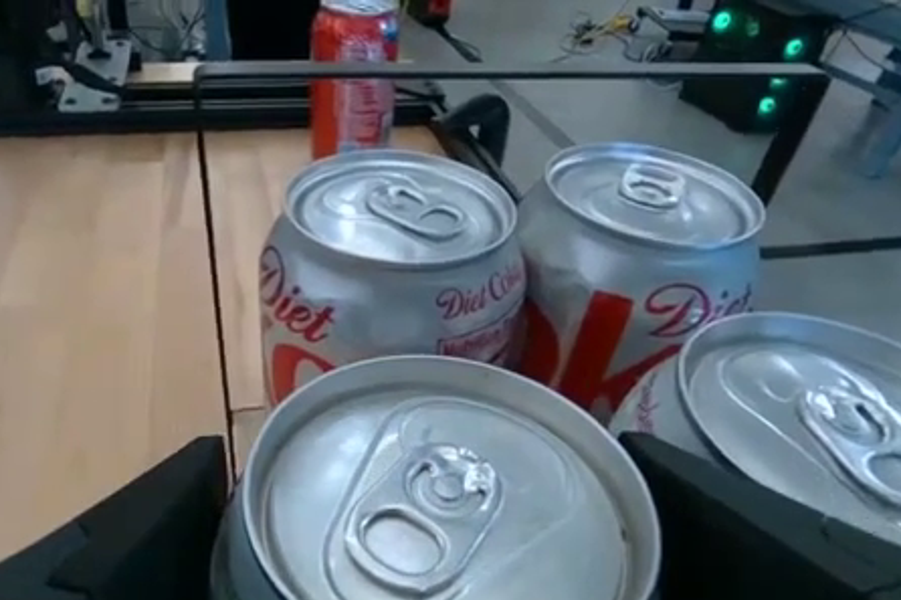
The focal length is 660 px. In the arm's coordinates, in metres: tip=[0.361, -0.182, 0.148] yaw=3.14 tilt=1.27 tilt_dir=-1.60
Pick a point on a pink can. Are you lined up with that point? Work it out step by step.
Pink can: pixel (439, 514)
Spot straight below the gripper: (417, 472)
Error right in the image ≈ 0.000 m
Error up in the image ≈ -0.020 m
Image right, in the arm's axes = (cos(yaw), sin(yaw)) = (cos(3.14), sin(3.14)) = (-1.000, 0.002)
Image up, in the arm's axes = (-sin(yaw), cos(yaw)) = (-0.002, -1.000)
Move = error right × image right + error up × image up = 0.000 × (-1.000, 0.002) + (-0.020) × (-0.002, -1.000) = (0.000, 0.020) m
Goal = tip + move = (0.361, -0.182) + (0.000, 0.020) = (0.361, -0.162) m
Distance to move = √(0.000² + 0.020²) = 0.02000 m
Lined up (within 0.02 m)? 0.02000 ≥ 0.02, so no
